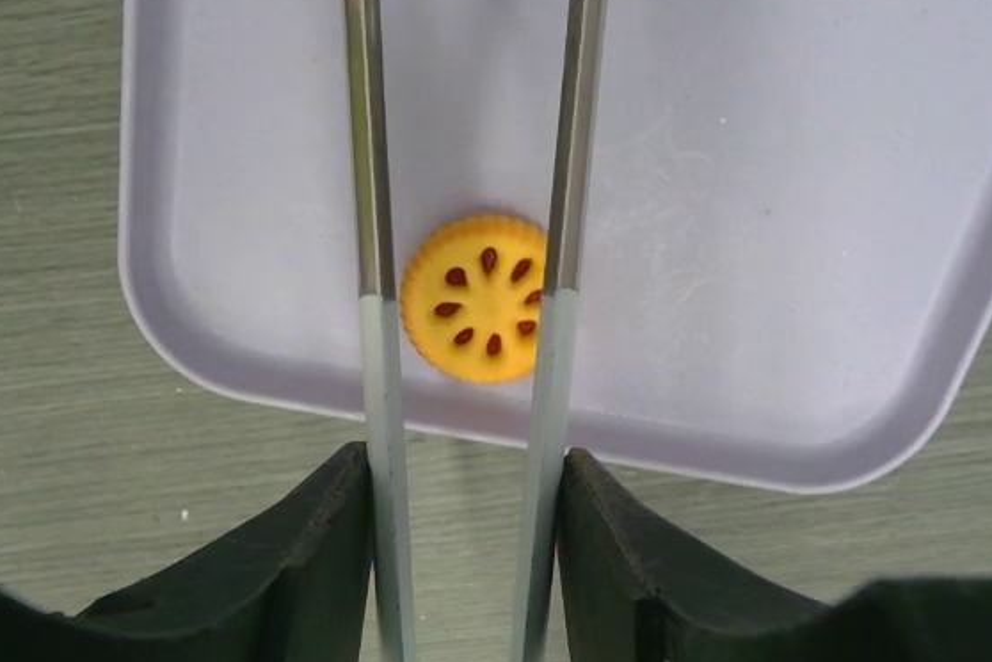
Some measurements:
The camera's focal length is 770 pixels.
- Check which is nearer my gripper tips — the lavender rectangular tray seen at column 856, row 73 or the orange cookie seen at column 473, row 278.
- The orange cookie, it's closer.
